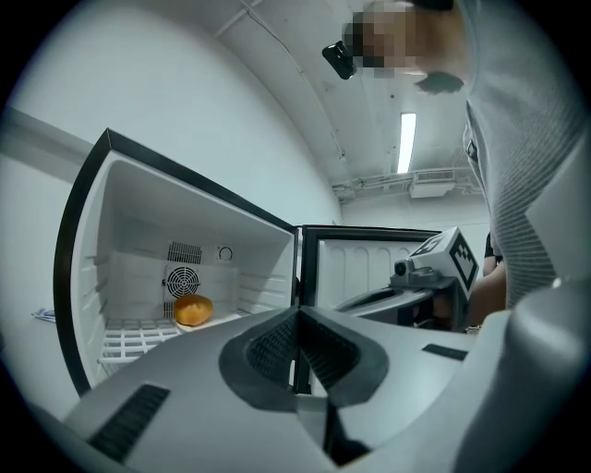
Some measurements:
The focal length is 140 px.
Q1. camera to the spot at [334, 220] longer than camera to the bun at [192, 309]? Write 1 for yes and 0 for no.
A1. 1

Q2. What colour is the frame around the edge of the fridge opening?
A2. The frame is black.

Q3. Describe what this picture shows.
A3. A wide-angle view over a gripper shows an open, mostly empty small fridge with a rounded item on its rack, and a person standing at the right.

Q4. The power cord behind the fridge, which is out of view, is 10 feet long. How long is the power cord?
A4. 10 feet

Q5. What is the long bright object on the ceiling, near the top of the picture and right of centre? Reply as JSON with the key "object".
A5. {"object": "ceiling light"}

